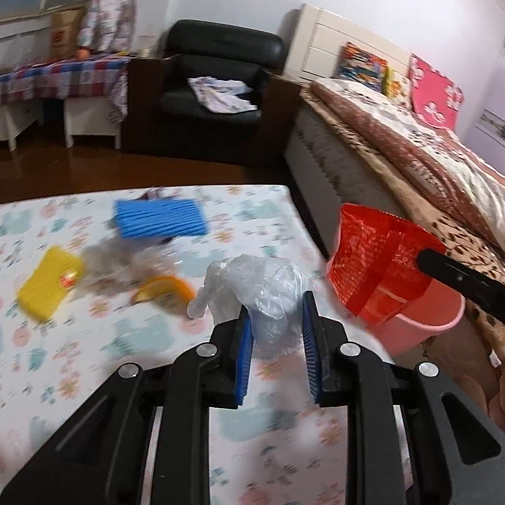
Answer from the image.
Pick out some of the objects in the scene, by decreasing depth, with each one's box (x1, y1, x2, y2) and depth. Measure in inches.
1. pink pillow: [410, 55, 464, 131]; 72.3 in
2. colorful pillow: [384, 68, 412, 110]; 65.3 in
3. colorful pillow: [335, 42, 387, 93]; 59.7 in
4. black leather armchair: [123, 20, 299, 165]; 47.0 in
5. pink trash bin: [370, 280, 465, 356]; 13.4 in
6. blue cloth: [115, 199, 208, 238]; 8.7 in
7. orange peel: [132, 276, 196, 304]; 8.6 in
8. clear plastic bag: [77, 237, 180, 292]; 8.0 in
9. clear plastic bag: [188, 255, 308, 360]; 4.5 in

